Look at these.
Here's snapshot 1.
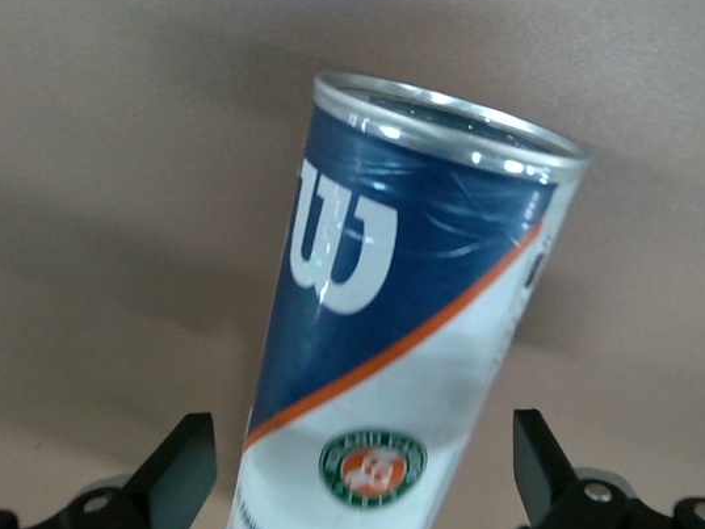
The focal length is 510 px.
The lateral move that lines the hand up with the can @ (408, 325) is 1.3 centimeters to the right.
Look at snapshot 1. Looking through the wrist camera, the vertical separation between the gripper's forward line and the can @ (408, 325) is 4.4 centimeters up.
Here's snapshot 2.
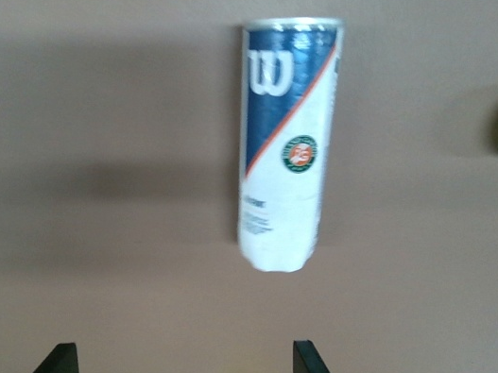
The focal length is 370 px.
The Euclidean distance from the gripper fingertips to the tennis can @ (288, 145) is 17.6 centimeters.
